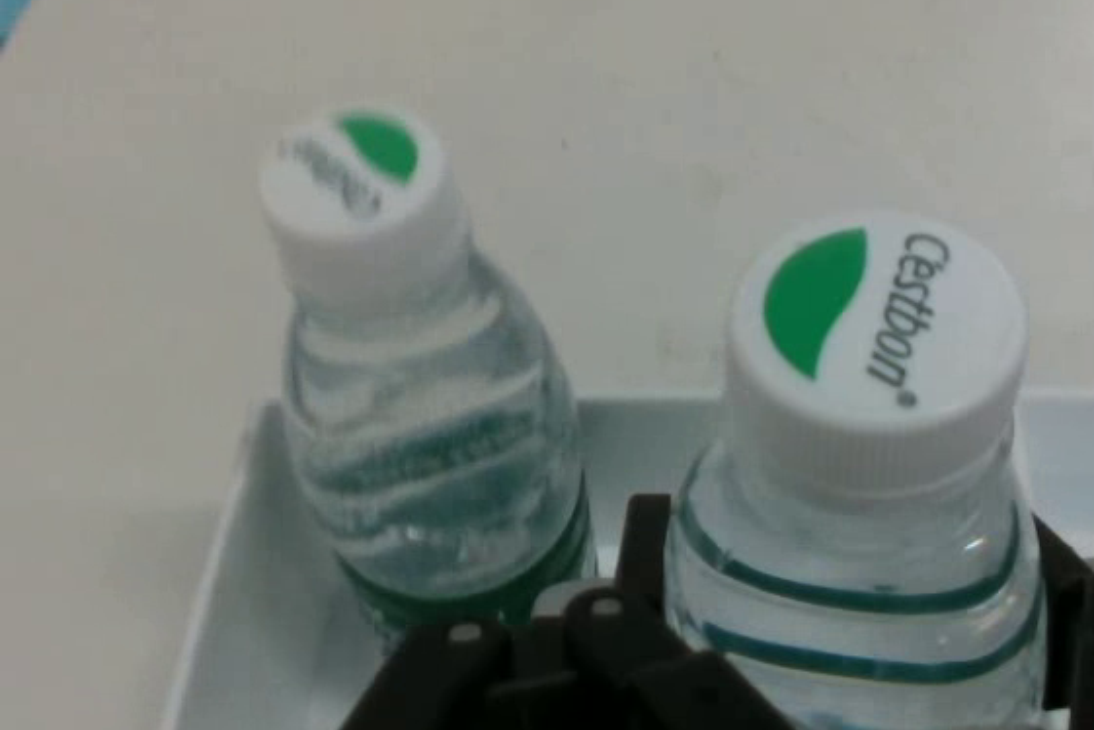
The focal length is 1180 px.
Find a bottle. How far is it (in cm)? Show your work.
Pixel: (431, 410)
Endpoints: (286, 392), (550, 344)
Span in pixels = √((550 − 286)² + (392 − 344)²) = 268 px
Real span ≈ 5.1 cm
Distance from the camera = focal length × real span ÷ span in pixels = 1180 × 5.1 ÷ 268 = 22.5 cm
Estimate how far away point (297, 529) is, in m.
0.331
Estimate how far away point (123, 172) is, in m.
0.481
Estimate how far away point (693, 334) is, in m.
0.415
